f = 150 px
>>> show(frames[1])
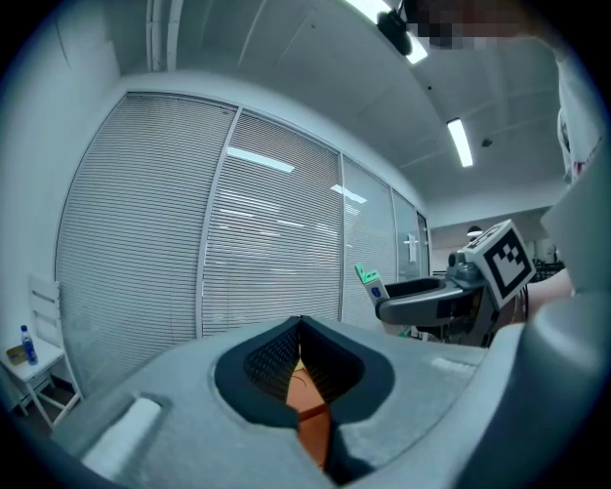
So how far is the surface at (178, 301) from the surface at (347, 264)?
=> 4.4 ft.
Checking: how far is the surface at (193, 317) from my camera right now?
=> 2.2 ft.
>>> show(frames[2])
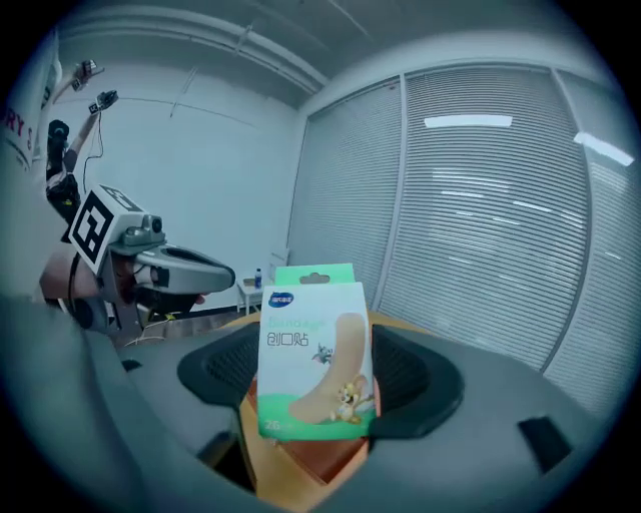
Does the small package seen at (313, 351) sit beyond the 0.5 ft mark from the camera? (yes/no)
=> No.
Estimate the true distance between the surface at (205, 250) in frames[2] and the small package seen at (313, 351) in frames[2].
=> 5.7 ft.
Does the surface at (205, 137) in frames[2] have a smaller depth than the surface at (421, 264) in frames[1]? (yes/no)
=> Yes.
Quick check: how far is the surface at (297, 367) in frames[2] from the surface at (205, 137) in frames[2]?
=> 6.2 ft.
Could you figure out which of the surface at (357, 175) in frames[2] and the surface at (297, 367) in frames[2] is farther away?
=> The surface at (357, 175) in frames[2].
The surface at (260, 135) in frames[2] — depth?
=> 4.5 ft.
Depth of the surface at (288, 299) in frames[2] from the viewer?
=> 0.3 ft.
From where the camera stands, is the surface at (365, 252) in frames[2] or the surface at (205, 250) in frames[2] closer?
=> The surface at (365, 252) in frames[2].
